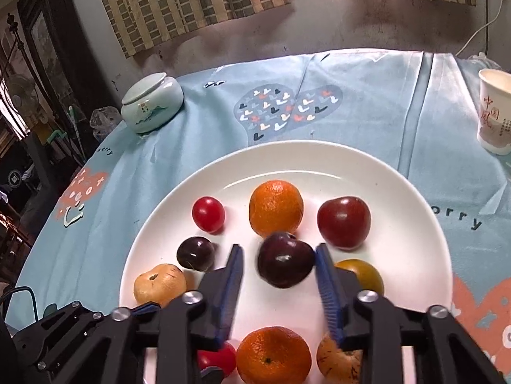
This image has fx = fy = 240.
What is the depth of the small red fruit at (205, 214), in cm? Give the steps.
Real size ~ 3.1 cm
Edges: (191, 212), (225, 217)
Apparent size = sqrt((225 - 191)**2 + (217 - 212)**2) = 34 px
Depth = focal length * real size / apparent size = 240 * 3.1 / 34 = 21.9 cm
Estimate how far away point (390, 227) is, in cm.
17.5
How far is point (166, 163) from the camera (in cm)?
33.2
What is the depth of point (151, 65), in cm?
106.5
